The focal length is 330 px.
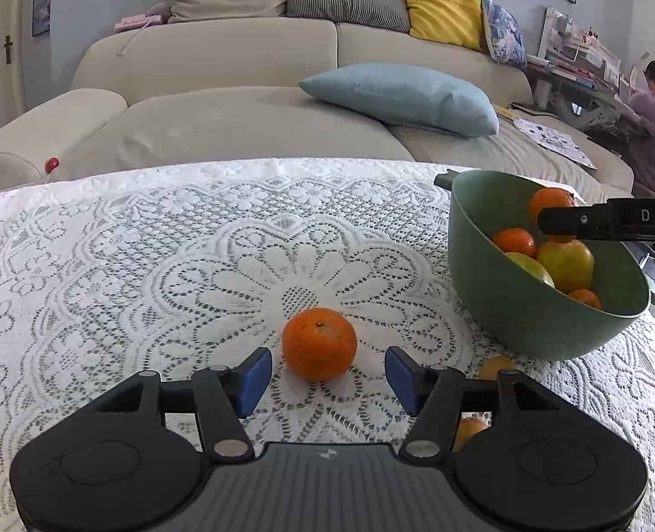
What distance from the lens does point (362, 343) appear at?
213mm

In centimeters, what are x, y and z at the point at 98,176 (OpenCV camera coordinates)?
(-33.9, -13.6, 38.3)

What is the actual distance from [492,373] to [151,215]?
0.34 meters

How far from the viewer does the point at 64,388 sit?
150 millimetres

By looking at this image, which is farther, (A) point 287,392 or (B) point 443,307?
(B) point 443,307

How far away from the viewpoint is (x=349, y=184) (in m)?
0.40

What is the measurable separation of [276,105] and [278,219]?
1.471 feet

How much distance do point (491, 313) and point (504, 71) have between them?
4.826ft

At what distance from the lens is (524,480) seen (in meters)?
0.04

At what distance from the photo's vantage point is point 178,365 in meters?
0.18

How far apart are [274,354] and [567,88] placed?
1.76 metres

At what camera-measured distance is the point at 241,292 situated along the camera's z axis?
0.779 feet

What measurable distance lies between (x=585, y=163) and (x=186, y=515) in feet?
4.00

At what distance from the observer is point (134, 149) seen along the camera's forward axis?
0.47m

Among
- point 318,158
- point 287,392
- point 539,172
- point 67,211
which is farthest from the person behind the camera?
point 539,172

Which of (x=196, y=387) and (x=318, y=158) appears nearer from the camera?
(x=196, y=387)

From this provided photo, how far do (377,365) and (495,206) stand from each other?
201 mm

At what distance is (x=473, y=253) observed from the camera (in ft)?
0.63

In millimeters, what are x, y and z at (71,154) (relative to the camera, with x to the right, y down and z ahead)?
(-519, -232, 481)

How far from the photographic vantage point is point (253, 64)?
3.071 feet

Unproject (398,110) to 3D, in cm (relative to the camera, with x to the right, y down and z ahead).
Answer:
(15.2, -33.8, 64.0)

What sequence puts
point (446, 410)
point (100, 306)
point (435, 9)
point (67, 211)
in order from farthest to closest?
point (435, 9)
point (67, 211)
point (100, 306)
point (446, 410)

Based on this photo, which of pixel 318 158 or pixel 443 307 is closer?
pixel 443 307
